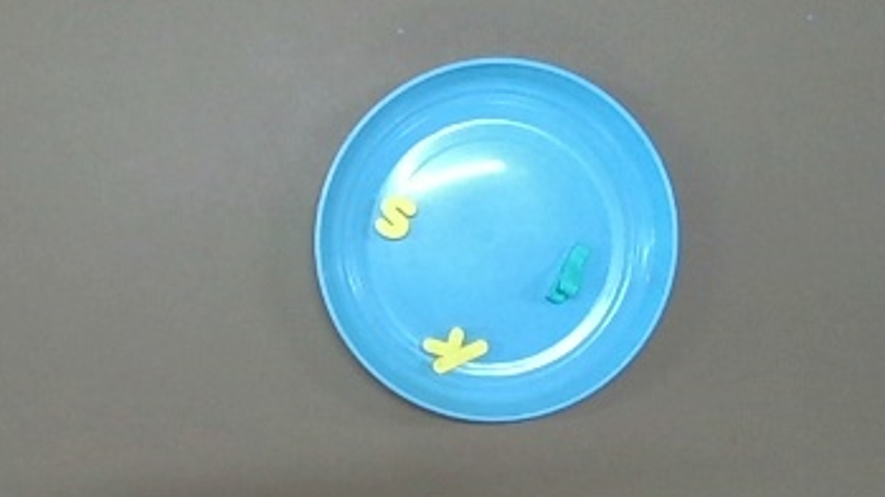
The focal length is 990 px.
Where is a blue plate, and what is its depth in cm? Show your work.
Pixel: (495, 206)
Edges: (315, 239), (675, 239)
Size in the image = 675 - 315 = 360 px
Real size ≈ 19.6 cm
Distance = focal length × real size / size in the image = 990 × 19.6 / 360 = 53.9 cm
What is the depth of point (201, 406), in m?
0.57
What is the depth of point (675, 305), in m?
0.56
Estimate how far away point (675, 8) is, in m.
0.55
